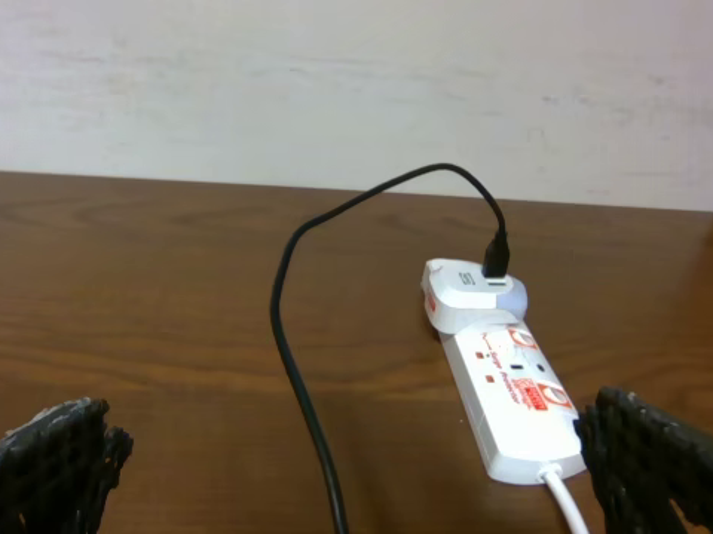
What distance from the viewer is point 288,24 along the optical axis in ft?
1.69

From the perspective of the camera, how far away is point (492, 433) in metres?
0.28

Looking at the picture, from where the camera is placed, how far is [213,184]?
0.59 meters

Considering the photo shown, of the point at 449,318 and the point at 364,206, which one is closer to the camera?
the point at 449,318

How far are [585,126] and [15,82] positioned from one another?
671mm

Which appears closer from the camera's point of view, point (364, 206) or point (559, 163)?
point (364, 206)

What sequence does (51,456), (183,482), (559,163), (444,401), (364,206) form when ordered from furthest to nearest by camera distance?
(559,163) > (364,206) > (444,401) > (183,482) > (51,456)

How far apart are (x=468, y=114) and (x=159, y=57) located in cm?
36.0

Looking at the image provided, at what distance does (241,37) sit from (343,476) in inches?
18.10

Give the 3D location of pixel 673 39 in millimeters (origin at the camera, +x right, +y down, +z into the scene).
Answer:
(353, -254, 549)

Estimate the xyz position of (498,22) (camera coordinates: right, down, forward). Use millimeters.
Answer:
(154, -266, 529)

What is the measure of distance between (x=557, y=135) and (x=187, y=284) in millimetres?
470

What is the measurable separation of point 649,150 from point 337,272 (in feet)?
1.47

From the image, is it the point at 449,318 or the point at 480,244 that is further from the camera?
the point at 480,244

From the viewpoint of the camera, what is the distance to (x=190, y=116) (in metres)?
0.56

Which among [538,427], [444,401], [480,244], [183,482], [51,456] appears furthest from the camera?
[480,244]

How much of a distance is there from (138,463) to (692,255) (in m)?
0.58

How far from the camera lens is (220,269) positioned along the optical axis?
0.43 meters

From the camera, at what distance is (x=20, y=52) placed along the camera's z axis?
0.51 metres

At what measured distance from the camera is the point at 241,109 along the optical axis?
1.828 ft

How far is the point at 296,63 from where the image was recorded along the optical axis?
536 millimetres

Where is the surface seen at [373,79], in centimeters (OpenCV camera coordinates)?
(1.9, -21.5, 55.2)

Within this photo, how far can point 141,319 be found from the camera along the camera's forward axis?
1.203 ft
